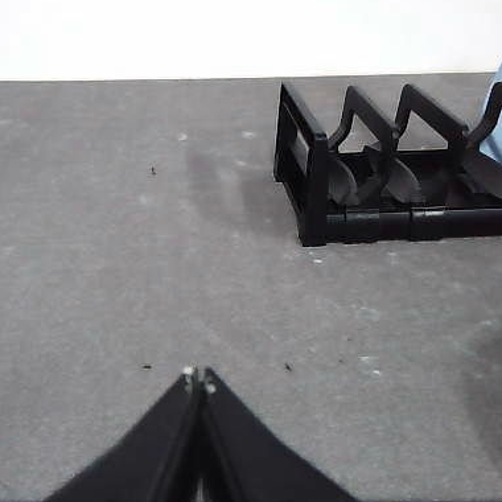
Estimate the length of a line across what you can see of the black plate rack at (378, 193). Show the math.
Actual size ≈ 9.1 cm
Edge pixels: (442, 108), (442, 237)
Size in pixels = 237 - 108 = 129 px
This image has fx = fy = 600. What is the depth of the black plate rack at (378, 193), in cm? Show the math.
Depth = focal length · actual size / size in pixels = 600 · 9.1 / 129 = 42.3 cm
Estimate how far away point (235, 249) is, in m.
0.405
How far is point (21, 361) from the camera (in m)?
0.311
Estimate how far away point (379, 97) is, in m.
0.681
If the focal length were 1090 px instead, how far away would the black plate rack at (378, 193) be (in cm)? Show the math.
Depth = focal length · actual size / size in pixels = 1090 · 9.1 / 129 = 76.9 cm
